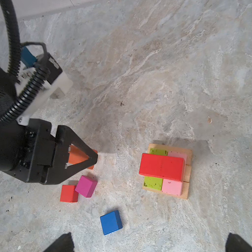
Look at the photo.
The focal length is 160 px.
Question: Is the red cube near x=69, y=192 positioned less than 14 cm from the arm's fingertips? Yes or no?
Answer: No.

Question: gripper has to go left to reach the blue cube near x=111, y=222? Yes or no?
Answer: Yes.

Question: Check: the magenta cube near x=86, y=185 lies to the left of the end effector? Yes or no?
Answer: Yes.

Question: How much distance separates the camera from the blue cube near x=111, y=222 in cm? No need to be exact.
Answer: Approx. 28 cm.

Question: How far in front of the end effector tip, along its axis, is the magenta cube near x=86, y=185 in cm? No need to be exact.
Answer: Approx. 19 cm.

